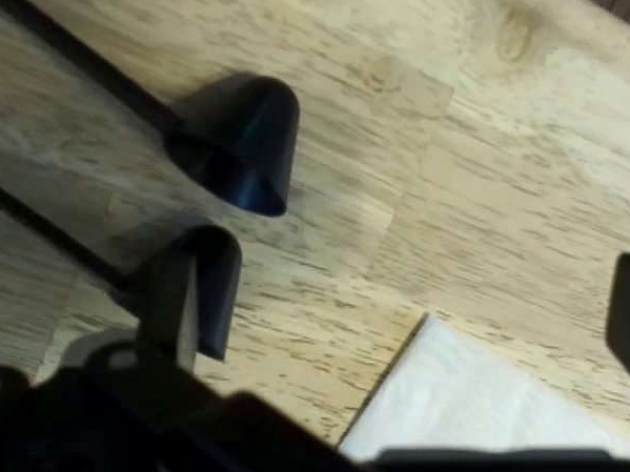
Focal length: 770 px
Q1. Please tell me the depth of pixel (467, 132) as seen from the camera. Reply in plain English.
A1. Pixel (467, 132) sits about 236 millimeters away.

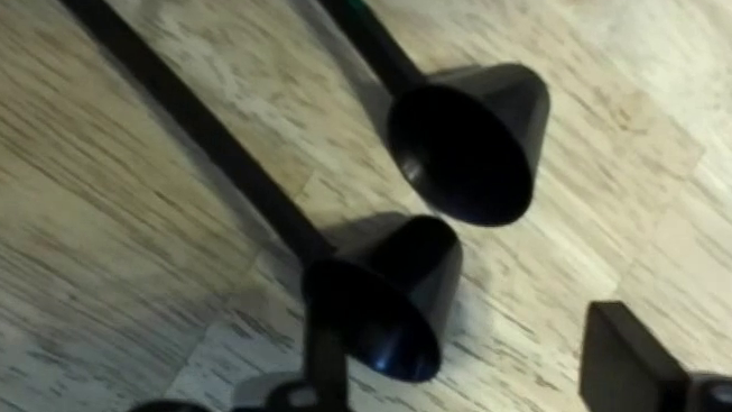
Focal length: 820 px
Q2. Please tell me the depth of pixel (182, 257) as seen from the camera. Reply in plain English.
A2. Pixel (182, 257) sits about 174 millimeters away.

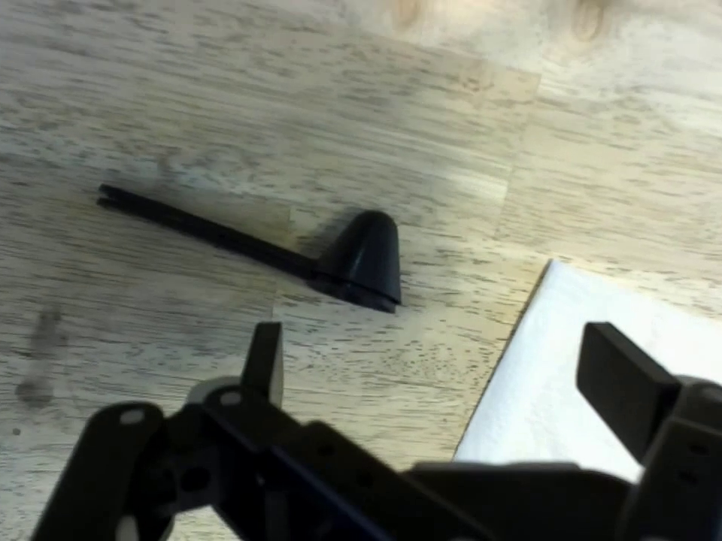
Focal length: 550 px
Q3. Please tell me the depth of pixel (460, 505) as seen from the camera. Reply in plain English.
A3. Pixel (460, 505) sits about 88 millimeters away.

